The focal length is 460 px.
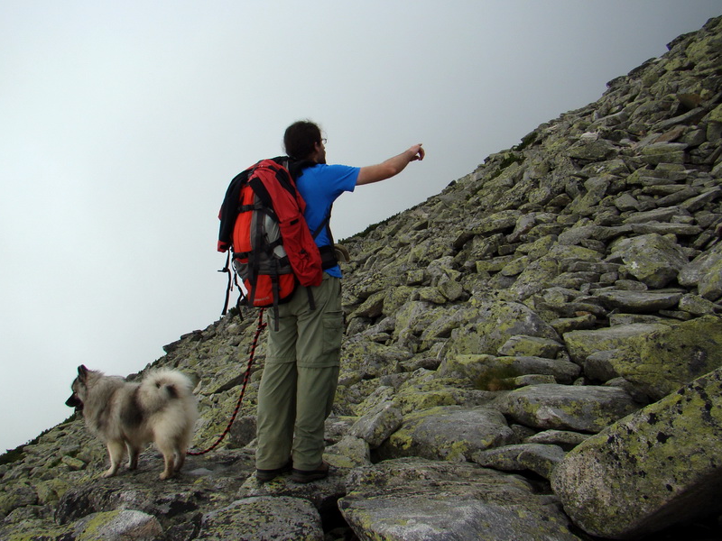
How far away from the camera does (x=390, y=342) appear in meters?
12.8

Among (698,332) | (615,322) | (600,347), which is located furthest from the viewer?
(615,322)

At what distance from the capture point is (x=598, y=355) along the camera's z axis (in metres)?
5.90

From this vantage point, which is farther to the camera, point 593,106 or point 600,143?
point 593,106

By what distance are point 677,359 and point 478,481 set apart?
2085 mm

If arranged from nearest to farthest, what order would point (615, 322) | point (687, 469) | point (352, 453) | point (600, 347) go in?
1. point (687, 469)
2. point (352, 453)
3. point (600, 347)
4. point (615, 322)

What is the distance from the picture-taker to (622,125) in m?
20.1

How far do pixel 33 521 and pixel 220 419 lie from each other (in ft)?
16.2

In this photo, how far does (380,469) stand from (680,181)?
13911 mm

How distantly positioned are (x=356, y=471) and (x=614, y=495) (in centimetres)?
214

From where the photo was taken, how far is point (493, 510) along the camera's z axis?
3.12m

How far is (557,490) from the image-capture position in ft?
10.3

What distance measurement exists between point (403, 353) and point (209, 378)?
10.4m

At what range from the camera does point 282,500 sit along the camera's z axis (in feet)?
12.5

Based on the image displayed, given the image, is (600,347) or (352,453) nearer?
(352,453)

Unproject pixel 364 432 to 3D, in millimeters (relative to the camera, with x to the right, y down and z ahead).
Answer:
(37, 1977, 5642)

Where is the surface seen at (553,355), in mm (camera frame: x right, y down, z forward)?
(2848, 1261, 6888)

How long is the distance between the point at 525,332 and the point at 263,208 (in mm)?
5218

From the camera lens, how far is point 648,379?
4.30 metres

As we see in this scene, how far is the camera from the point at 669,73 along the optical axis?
2223 cm

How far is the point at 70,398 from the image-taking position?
21.5 ft

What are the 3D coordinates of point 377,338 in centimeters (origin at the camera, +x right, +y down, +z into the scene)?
(47, 193, 1311)

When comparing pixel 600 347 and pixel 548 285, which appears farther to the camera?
pixel 548 285
